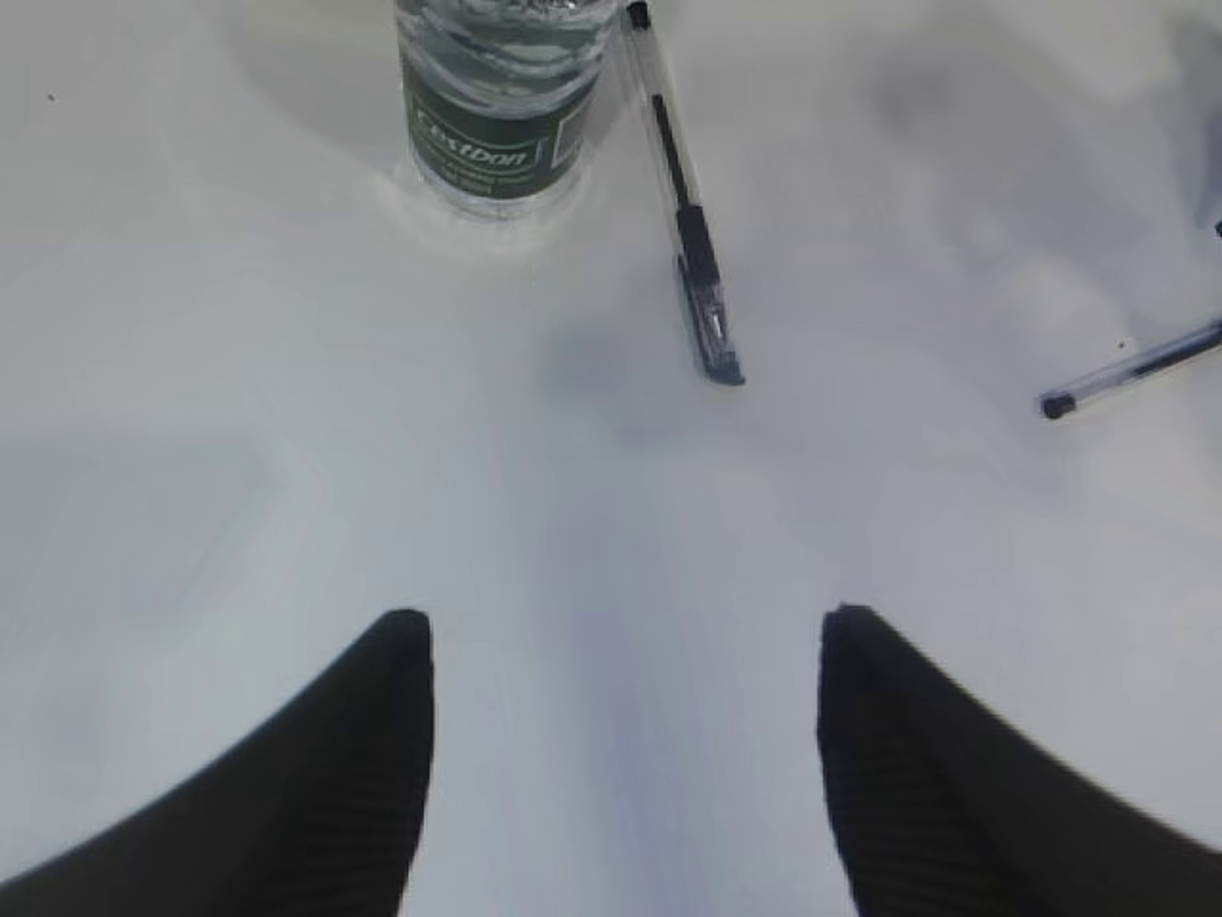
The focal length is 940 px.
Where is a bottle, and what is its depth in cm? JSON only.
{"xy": [499, 71], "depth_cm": 24.5}
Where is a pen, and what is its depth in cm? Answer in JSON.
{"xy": [697, 262], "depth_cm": 34.1}
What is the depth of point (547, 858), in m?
0.301
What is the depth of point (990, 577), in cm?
34.1
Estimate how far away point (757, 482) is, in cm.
33.5
